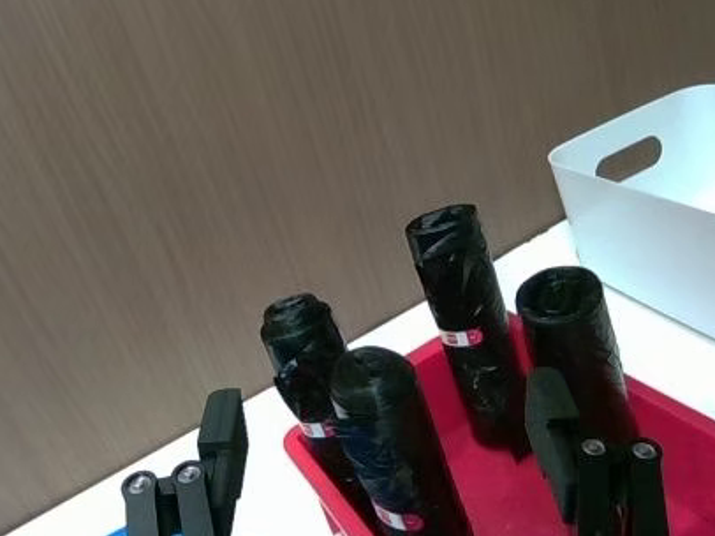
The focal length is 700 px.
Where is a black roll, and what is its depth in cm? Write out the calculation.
Position in the image: (391, 443)
Edge pixels: (353, 466), (438, 436)
Size in pixels = √((438 - 353)² + (466 - 436)²) = 90 px
Real size ≈ 4.0 cm
Distance from the camera = focal length · real size / size in pixels = 700 · 4.0 / 90 = 31.1 cm
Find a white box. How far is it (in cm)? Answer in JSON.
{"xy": [692, 237], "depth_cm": 46.1}
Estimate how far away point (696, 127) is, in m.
0.651
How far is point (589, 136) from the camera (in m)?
0.614
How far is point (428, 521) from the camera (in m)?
0.311
